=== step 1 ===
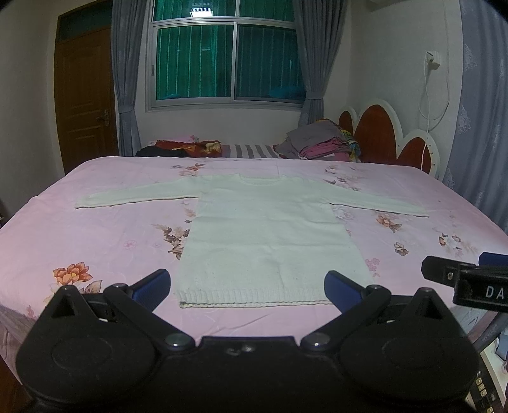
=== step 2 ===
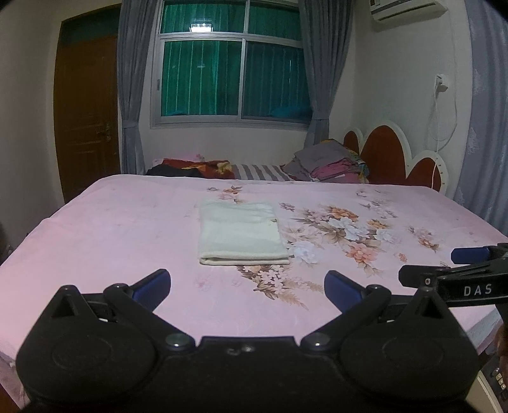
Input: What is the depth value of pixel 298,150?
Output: The distance between the camera and pixel 298,150 comes out to 220 cm.
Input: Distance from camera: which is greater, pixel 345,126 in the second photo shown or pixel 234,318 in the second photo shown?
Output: Of pixel 345,126 in the second photo shown and pixel 234,318 in the second photo shown, the one sitting further away is pixel 345,126 in the second photo shown.
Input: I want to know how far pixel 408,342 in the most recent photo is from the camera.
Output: Pixel 408,342 in the most recent photo is at a depth of 5 cm.
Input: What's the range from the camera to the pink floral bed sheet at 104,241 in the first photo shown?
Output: The depth of the pink floral bed sheet at 104,241 in the first photo shown is 44 cm.
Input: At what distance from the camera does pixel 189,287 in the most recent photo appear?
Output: The scene depth at pixel 189,287 in the most recent photo is 29 cm.
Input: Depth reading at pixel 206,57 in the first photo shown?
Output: The camera is separated from pixel 206,57 in the first photo shown by 180 cm.
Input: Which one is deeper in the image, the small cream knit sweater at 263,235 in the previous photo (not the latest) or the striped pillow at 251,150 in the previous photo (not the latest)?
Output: When the striped pillow at 251,150 in the previous photo (not the latest) and the small cream knit sweater at 263,235 in the previous photo (not the latest) are compared by camera distance, the farther is the striped pillow.
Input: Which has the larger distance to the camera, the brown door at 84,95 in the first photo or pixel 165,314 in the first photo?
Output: In terms of distance to the camera, between the brown door at 84,95 in the first photo and pixel 165,314 in the first photo the larger belongs to the brown door at 84,95 in the first photo.
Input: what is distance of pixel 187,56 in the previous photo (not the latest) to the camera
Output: The camera sees pixel 187,56 in the previous photo (not the latest) at a depth of 177 cm.
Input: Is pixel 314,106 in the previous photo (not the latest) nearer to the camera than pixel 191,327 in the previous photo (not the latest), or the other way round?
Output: Looking at pixel 191,327 in the previous photo (not the latest) and pixel 314,106 in the previous photo (not the latest), the camera sits closer to pixel 191,327 in the previous photo (not the latest).
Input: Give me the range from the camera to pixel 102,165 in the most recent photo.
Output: Pixel 102,165 in the most recent photo is at a depth of 191 cm.
